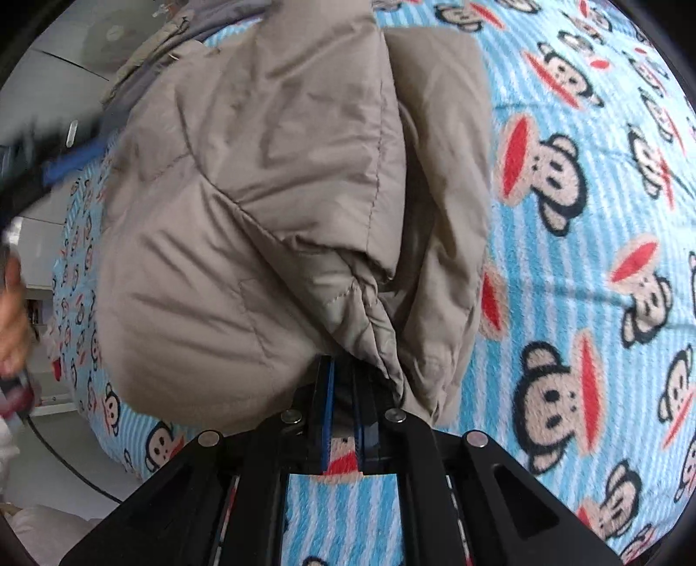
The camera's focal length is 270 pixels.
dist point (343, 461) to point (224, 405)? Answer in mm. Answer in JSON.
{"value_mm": 84}
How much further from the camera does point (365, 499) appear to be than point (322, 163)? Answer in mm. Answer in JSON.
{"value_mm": 39}
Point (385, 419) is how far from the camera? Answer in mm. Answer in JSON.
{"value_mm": 76}
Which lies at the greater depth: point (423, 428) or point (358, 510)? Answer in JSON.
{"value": "point (358, 510)"}
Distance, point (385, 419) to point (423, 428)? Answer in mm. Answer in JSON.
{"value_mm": 12}
